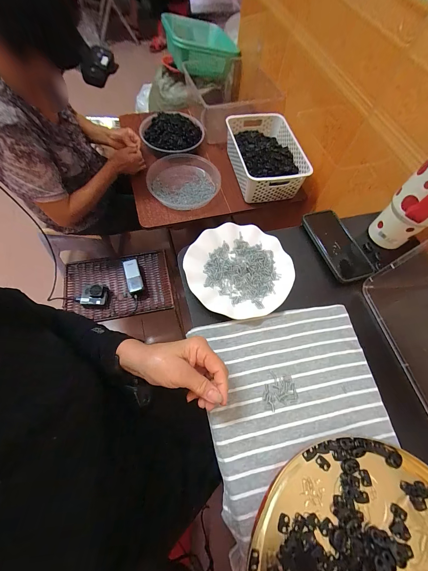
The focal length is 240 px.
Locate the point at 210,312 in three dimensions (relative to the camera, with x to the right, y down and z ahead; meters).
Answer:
(-0.006, 0.045, 0.404)

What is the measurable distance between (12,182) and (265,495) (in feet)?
2.87

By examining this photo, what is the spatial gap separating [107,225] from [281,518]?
95.2 centimetres

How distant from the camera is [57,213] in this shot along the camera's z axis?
0.73 metres

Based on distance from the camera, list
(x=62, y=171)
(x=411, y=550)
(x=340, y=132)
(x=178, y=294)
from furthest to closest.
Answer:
(x=178, y=294), (x=62, y=171), (x=340, y=132), (x=411, y=550)

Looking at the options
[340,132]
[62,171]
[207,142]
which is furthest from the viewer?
[207,142]

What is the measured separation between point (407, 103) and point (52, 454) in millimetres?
877

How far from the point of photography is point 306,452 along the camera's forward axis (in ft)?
1.07

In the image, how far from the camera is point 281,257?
44.5 centimetres

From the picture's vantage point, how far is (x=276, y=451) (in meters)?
0.33

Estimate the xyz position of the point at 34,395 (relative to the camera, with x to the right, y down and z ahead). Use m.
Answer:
(-0.263, 0.161, 0.358)

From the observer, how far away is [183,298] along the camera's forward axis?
1258 millimetres

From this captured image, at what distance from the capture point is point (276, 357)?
1.248ft

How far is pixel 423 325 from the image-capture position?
1.580 ft

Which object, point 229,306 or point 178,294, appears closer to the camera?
point 229,306

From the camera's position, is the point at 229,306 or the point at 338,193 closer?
the point at 229,306

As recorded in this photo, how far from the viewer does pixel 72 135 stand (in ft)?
2.59

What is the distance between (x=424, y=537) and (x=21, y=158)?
3.303 feet

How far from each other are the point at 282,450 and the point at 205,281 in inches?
10.63

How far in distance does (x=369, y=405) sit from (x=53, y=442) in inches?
18.51

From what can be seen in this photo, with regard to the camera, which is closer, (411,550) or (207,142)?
(411,550)

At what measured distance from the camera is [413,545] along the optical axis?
290mm

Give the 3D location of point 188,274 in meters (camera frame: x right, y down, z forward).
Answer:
(-0.043, -0.018, 0.418)
